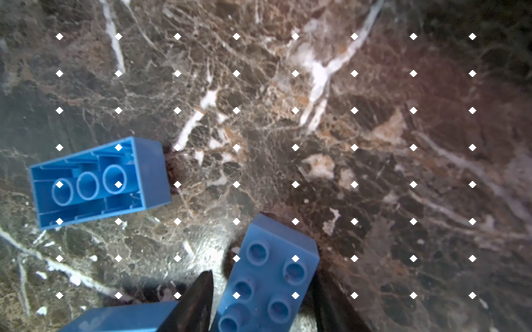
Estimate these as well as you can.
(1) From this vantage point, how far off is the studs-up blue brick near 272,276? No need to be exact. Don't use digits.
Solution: three inches
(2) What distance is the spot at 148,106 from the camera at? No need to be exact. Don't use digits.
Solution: four inches
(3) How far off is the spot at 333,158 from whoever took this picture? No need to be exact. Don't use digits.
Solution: four inches
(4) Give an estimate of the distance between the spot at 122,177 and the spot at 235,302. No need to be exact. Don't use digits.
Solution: three inches
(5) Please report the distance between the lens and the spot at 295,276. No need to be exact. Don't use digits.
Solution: three inches
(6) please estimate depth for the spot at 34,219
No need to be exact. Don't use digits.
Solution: five inches
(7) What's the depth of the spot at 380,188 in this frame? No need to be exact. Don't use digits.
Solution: four inches
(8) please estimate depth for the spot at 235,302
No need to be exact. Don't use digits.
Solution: three inches
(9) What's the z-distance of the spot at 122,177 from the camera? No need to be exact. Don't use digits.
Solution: four inches
